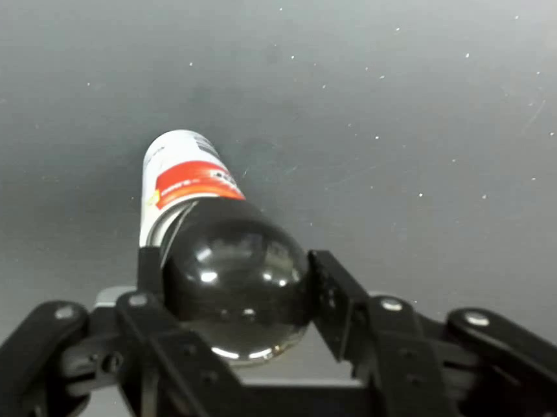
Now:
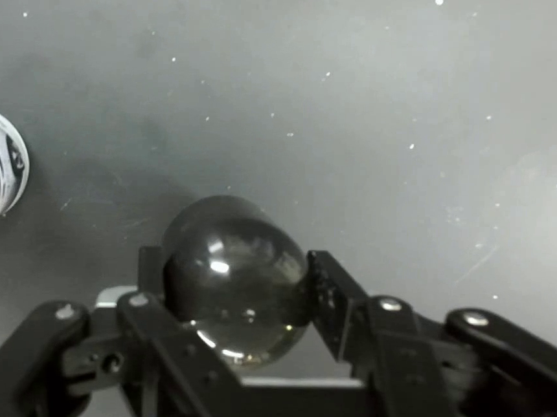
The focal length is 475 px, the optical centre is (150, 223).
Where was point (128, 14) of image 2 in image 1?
[256, 39]
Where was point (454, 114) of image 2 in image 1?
[493, 24]
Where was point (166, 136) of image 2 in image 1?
[300, 107]
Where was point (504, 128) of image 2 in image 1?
[531, 21]
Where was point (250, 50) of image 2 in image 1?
[342, 33]
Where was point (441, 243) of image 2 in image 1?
[505, 112]
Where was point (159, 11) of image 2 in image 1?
[276, 30]
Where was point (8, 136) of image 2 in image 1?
[210, 144]
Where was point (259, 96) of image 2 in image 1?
[355, 60]
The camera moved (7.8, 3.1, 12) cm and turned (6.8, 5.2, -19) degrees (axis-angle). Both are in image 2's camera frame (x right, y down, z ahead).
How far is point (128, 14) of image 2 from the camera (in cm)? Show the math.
Same point in image 1: (256, 39)
Lens distortion: small
With the camera's turn undone = (256, 39) rotated by (-6.8, -5.2, 19) degrees = (251, 138)
Parallax in y = 138 − 14 = 124 px
Pixels from centre = 138 − 223 = -85 px
Depth = (focal length × move down − pixels from centre × move ahead) / parallax = (475 × 3.1 − (-85) × 12) / 124 = (1472.5 − (-1020)) / 124 = 2492.5 / 124 = 20.1 cm
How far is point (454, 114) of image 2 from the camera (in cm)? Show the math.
Same point in image 1: (493, 24)
Lens distortion: small
With the camera's turn undone = (493, 24) rotated by (-6.8, -5.2, 19) degrees = (456, 200)
Parallax in y = 200 − 114 = 86 px
Pixels from centre = 200 − 223 = -23 px
Depth = (focal length × move down − pixels from centre × move ahead) / parallax = (475 × 3.1 − (-23) × 12) / 86 = (1472.5 − (-276)) / 86 = 1748.5 / 86 = 20.3 cm
